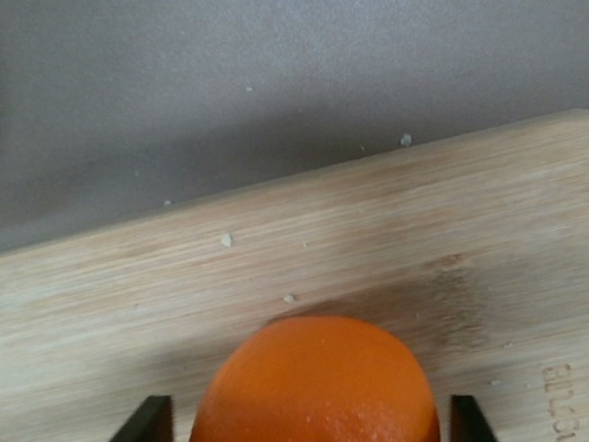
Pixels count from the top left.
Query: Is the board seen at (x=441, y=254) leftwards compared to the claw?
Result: no
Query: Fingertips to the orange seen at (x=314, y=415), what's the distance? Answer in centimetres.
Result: 4.7
